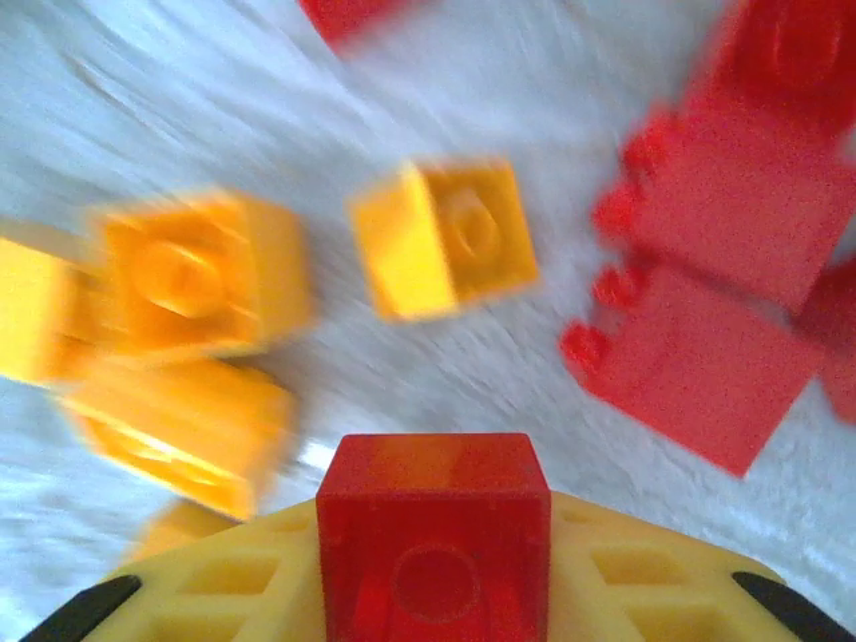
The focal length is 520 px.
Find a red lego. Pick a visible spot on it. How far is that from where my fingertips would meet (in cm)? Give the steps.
Where the fingertips would meet: at (435, 519), depth ~ 9.3 cm
Red lego: at (746, 203), depth ~ 10.2 cm
Ahead = object depth - fingertip depth = 10.2 - 9.3 = 0.9 cm
Right of the fingertips ~ 6.2 cm
Down from the fingertips ~ -5.9 cm
Straight-line distance = sqrt(ahead**2 + right**2 + down**2) = sqrt(0.9**2 + 6.2**2 + (-5.9)**2) = 8.6 cm
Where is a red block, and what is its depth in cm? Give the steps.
Pixel: (435, 520)
Opposite edges: (320, 538), (549, 538)
Size in the image = 549 - 320 = 229 px
Physical size ~ 3.0 cm
Depth = focal length * physical size / size in the image = 520 * 3.0 / 229 = 6.8 cm
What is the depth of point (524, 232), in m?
0.13
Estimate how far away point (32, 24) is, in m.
0.15
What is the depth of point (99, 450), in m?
0.14
